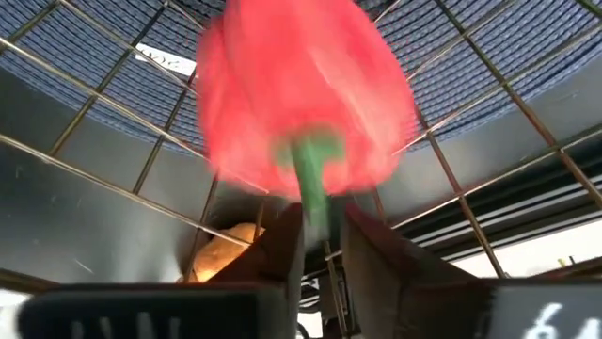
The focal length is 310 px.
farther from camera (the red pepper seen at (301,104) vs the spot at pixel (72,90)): The spot at pixel (72,90)
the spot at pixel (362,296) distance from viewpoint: 82 millimeters
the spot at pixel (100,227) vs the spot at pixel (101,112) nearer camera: The spot at pixel (101,112)
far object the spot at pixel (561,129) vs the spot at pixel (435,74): The spot at pixel (561,129)
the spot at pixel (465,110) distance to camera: 189 millimeters
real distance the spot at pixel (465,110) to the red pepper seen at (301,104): 135 millimeters
